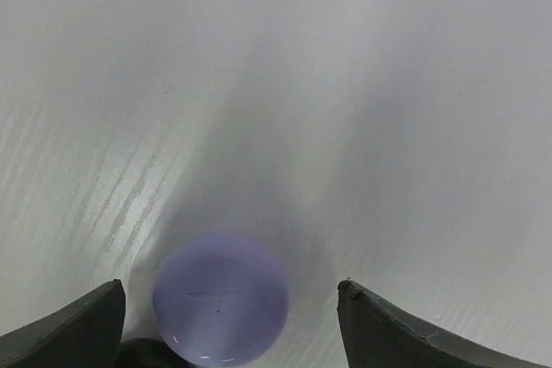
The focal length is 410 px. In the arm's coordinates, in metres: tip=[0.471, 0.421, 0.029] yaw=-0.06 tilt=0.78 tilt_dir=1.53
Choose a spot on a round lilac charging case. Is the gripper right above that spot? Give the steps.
Round lilac charging case: pixel (220, 289)
Going straight down, the gripper lands at: (230, 289)
Offset right in the picture ~ -0.003 m
Offset up in the picture ~ 0.002 m
Picture right, in the arm's axes = (cos(yaw), sin(yaw)) = (cos(-0.06), sin(-0.06)) = (0.998, -0.060)
Picture up, in the arm's axes = (-sin(yaw), cos(yaw)) = (0.060, 0.998)
Move = offset right * picture right + offset up * picture up = -0.003 * (0.998, -0.060) + 0.002 * (0.060, 0.998) = (-0.003, 0.002) m
New position = tip + move = (0.471, 0.421) + (-0.003, 0.002) = (0.468, 0.423) m
Distance to move = sqrt((-0.003)**2 + 0.002**2) = 0.004 m
Lined up (within 0.02 m)? 0.004 < 0.02, so yes
